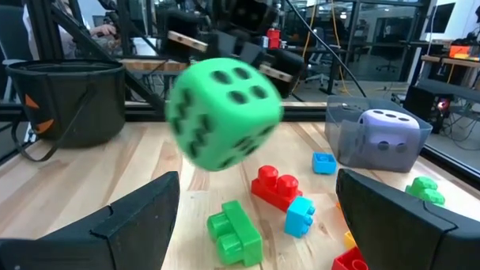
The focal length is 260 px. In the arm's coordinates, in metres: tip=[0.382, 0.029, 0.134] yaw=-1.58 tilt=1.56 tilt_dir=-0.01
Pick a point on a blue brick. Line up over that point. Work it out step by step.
Blue brick: pixel (300, 215)
Spot straight below the gripper: below the picture
Error right in the picture ≈ 0.055 m
Error up in the picture ≈ 0.133 m
Picture right, in the arm's axes = (cos(yaw), sin(yaw)) = (cos(-1.58), sin(-1.58)) = (-0.009, -1.000)
Picture up, in the arm's axes = (-sin(yaw), cos(yaw)) = (1.000, -0.009)
Move = error right × picture right + error up × picture up = 0.055 × (-0.009, -1.000) + 0.133 × (1.000, -0.009) = (0.133, -0.056) m
Target = tip + move = (0.382, 0.029) + (0.133, -0.056) = (0.515, -0.027) m
Distance to move = √(0.133² + (-0.056)²) = 0.144 m
Already lined up (within 0.02 m)? 0.144 ≥ 0.02, so no
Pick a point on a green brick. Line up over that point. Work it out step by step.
Green brick: pixel (235, 232)
Spot straight below the gripper: below the picture
Error right in the picture ≈ -0.015 m
Error up in the picture ≈ 0.107 m
Picture right, in the arm's axes = (cos(yaw), sin(yaw)) = (cos(-1.58), sin(-1.58)) = (-0.009, -1.000)
Picture up, in the arm's axes = (-sin(yaw), cos(yaw)) = (1.000, -0.009)
Move = error right × picture right + error up × picture up = -0.015 × (-0.009, -1.000) + 0.107 × (1.000, -0.009) = (0.107, 0.014) m
Target = tip + move = (0.382, 0.029) + (0.107, 0.014) = (0.489, 0.043) m
Distance to move = √(0.107² + 0.014²) = 0.108 m
Already lined up (within 0.02 m)? 0.108 ≥ 0.02, so no
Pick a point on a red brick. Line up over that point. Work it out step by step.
Red brick: pixel (272, 186)
Spot straight below the gripper: below the picture
Error right in the picture ≈ 0.033 m
Error up in the picture ≈ 0.202 m
Picture right, in the arm's axes = (cos(yaw), sin(yaw)) = (cos(-1.58), sin(-1.58)) = (-0.009, -1.000)
Picture up, in the arm's axes = (-sin(yaw), cos(yaw)) = (1.000, -0.009)
Move = error right × picture right + error up × picture up = 0.033 × (-0.009, -1.000) + 0.202 × (1.000, -0.009) = (0.202, -0.035) m
Target = tip + move = (0.382, 0.029) + (0.202, -0.035) = (0.584, -0.006) m
Distance to move = √(0.202² + (-0.035)²) = 0.205 m
Already lined up (within 0.02 m)? 0.205 ≥ 0.02, so no
